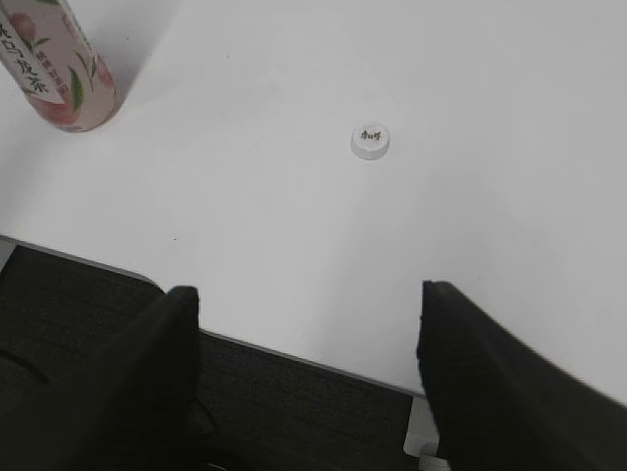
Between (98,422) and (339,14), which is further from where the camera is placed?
(339,14)

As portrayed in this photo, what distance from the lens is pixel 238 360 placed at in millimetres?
1094

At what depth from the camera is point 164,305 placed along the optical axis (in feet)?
0.34

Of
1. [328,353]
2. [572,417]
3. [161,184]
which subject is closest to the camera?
[572,417]

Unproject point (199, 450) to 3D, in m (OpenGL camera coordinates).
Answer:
(-0.222, -0.417, -0.985)

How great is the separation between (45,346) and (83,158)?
0.90 metres

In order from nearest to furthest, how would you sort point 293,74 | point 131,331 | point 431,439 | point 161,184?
1. point 131,331
2. point 161,184
3. point 293,74
4. point 431,439

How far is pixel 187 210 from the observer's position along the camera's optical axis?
373 mm

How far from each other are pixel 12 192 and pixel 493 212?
1.199 feet

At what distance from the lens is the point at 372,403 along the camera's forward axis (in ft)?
3.46

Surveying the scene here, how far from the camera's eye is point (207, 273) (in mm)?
352

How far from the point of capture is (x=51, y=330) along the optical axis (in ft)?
3.76

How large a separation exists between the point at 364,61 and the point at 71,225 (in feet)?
0.90

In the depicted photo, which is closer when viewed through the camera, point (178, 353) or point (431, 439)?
point (178, 353)

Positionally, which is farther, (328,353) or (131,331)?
(328,353)

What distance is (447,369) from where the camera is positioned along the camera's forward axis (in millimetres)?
102

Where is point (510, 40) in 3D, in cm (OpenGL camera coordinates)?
(17.5, 17.3, -43.6)

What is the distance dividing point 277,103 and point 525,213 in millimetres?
215

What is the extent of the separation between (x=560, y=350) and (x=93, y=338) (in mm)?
1056

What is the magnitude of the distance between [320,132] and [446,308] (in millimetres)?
314

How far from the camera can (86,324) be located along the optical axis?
1.15m

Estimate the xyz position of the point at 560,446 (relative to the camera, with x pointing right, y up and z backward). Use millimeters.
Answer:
(30, -26, -61)

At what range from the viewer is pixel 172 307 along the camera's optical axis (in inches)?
4.08
